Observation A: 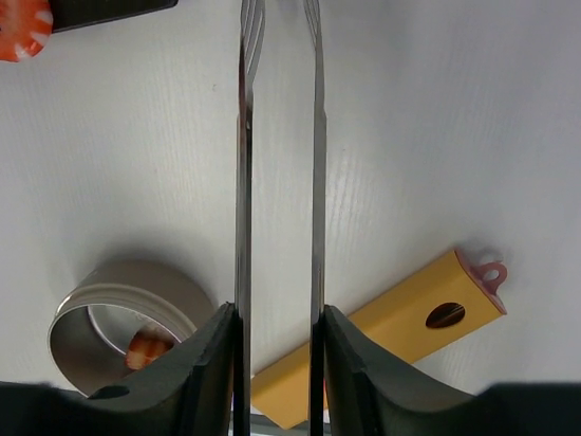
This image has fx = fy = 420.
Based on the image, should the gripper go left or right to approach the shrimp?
left

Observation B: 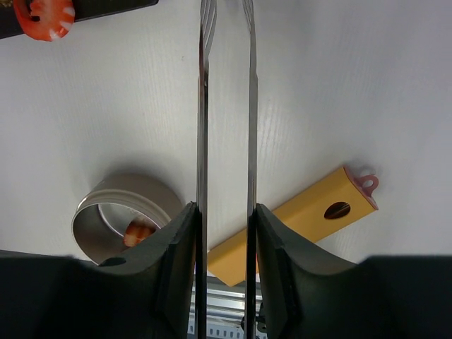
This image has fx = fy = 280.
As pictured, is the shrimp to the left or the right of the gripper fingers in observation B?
left

